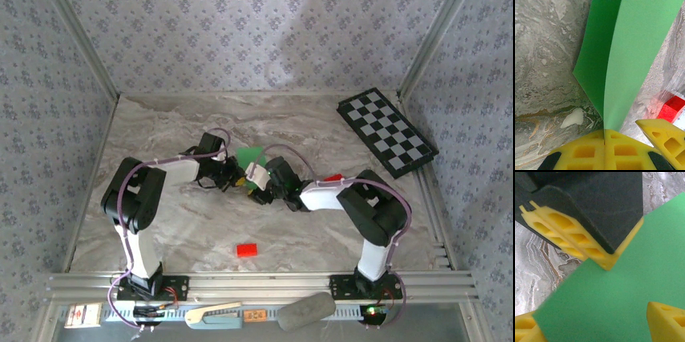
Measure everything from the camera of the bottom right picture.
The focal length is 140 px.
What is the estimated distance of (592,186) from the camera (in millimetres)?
44

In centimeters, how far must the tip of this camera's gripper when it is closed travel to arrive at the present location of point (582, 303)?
1.8

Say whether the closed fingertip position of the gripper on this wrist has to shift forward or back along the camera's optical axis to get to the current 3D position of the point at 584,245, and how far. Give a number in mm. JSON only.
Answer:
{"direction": "back", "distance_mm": 25}

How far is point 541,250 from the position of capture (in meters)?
0.127

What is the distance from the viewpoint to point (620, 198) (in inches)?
2.35

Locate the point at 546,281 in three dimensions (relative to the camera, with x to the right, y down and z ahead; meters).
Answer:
(-0.045, 0.021, 0.117)

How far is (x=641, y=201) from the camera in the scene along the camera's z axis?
0.252ft

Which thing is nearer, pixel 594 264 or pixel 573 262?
pixel 594 264

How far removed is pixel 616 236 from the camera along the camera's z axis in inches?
2.33

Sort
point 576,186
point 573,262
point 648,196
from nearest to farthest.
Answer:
point 576,186 → point 573,262 → point 648,196

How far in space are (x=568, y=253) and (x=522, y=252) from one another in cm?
5.4

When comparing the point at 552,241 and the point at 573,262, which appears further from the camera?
the point at 573,262

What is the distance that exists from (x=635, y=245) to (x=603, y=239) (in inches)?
2.35

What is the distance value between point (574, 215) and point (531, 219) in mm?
32

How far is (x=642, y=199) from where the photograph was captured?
3.03 inches

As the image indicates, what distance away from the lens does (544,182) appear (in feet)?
0.130

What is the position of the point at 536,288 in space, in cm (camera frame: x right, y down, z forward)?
(-5.2, 2.6, 11.4)

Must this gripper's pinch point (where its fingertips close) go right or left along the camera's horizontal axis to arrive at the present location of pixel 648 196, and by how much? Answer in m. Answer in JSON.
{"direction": "right", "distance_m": 0.057}

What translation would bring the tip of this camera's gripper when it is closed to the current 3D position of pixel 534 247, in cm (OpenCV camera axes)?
(-6.4, -4.4, 3.3)

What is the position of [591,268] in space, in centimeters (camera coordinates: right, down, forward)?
(-0.5, 0.7, 9.2)

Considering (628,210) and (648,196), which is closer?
(628,210)

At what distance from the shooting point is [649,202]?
16.9 cm

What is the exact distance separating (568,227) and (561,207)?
0.051 ft

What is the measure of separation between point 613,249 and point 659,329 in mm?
52

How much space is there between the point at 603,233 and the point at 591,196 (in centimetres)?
1.3

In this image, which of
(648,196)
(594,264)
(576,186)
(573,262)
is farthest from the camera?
(648,196)

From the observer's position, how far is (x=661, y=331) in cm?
7.1
